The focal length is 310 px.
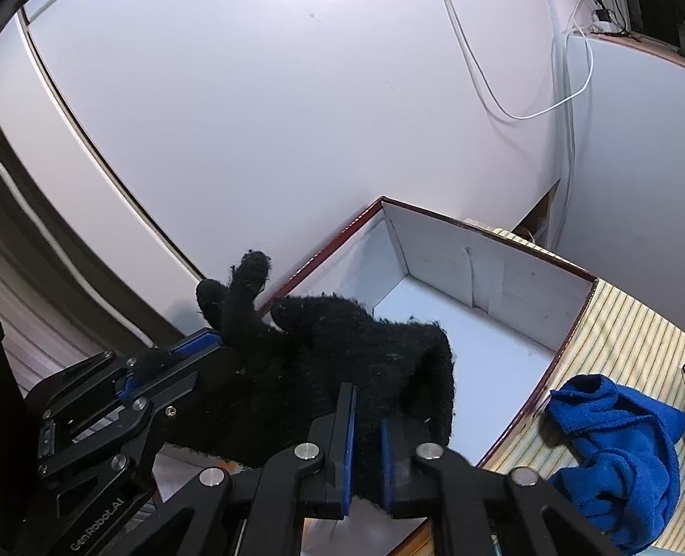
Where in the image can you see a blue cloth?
(618,439)

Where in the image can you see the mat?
(638, 323)

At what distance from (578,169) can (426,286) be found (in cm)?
48.1

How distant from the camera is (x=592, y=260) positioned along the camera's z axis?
550mm

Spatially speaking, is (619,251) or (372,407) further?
(619,251)

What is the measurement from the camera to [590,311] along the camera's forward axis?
0.689ft

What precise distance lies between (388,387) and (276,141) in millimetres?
182

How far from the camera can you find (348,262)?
27.0 centimetres

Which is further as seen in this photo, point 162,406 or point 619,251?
point 619,251

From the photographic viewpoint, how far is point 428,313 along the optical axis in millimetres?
278

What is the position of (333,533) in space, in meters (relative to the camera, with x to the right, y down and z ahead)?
(-0.011, 0.188, 0.171)

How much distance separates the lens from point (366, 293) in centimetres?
29.5

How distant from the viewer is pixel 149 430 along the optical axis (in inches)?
3.11

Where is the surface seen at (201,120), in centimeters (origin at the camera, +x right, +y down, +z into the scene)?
(-9.0, -10.2, 16.4)

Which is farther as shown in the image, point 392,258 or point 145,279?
point 392,258

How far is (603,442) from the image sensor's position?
12.1 centimetres

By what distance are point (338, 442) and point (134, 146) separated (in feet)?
0.631

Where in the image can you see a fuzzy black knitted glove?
(339, 353)

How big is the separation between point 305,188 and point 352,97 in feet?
0.275

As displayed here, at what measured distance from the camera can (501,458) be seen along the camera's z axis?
171 mm
